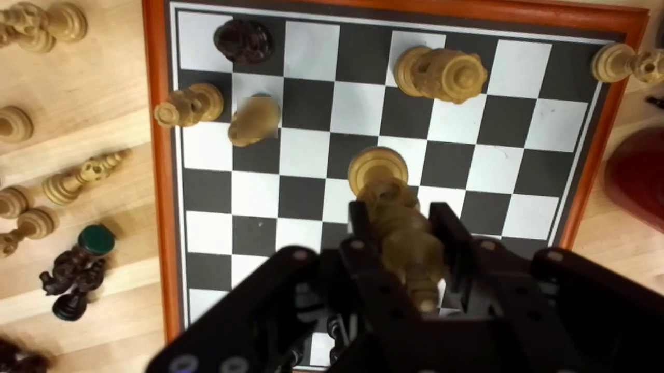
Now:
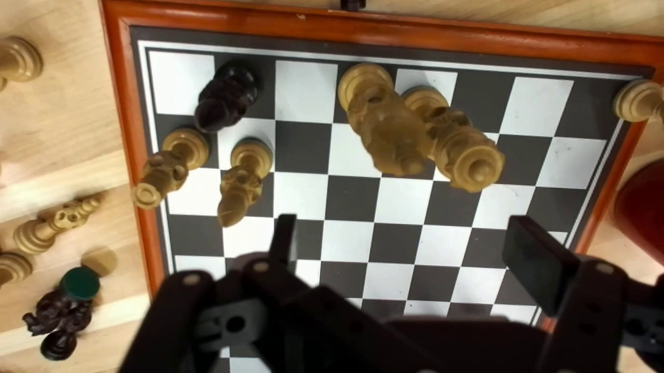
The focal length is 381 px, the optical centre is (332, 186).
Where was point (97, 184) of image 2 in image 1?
[121, 142]
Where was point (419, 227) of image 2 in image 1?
[415, 188]
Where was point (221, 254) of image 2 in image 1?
[229, 211]
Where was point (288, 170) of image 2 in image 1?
[294, 126]
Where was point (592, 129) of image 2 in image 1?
[573, 92]
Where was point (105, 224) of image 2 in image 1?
[125, 182]
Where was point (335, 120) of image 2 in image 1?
[337, 78]
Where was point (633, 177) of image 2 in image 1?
[619, 147]
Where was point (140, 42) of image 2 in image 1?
[171, 3]
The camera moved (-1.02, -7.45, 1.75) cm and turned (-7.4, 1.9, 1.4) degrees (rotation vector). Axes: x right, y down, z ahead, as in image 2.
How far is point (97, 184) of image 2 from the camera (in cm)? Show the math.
Match in image 1: (121, 142)
Lens distortion: small
Corrected for the turn = (121, 142) rotated by (7.4, -1.9, -1.4) degrees = (97, 95)
Shift in y = 95 − 184 = -89 px
Pixels from centre = 95 − 186 = -91 px
Depth = (focal length × move down − pixels from centre × move ahead) ÷ shift = (381 × (-7.45) − (-91) × 1.75) ÷ (-89) = (-2838.45 − (-159.25)) ÷ (-89) = -2679.2 ÷ (-89) = 30.1 cm
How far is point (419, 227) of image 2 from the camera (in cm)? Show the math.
Match in image 1: (415, 188)
Lens distortion: small
Corrected for the turn = (415, 188) rotated by (7.4, -1.9, -1.4) degrees = (402, 137)
Shift in y = 137 − 227 = -90 px
Pixels from centre = 137 − 186 = -49 px
Depth = (focal length × move down − pixels from centre × move ahead) ÷ shift = (381 × (-7.45) − (-49) × 1.75) ÷ (-90) = (-2838.45 − (-85.75)) ÷ (-90) = -2752.7 ÷ (-90) = 30.6 cm
